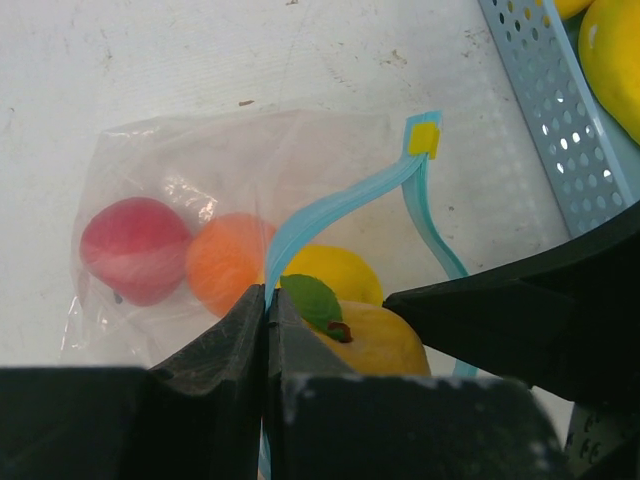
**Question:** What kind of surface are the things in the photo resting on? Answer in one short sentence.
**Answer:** They are on a pale, whitish flat surface with some marks and specks on it.

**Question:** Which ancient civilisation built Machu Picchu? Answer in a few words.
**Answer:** The Inca

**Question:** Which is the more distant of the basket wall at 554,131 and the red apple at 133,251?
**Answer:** That would be the basket wall.

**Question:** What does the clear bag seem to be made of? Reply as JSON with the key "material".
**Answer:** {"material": "plastic"}

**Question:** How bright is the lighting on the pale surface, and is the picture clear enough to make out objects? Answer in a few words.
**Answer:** Fairly bright; clear enough

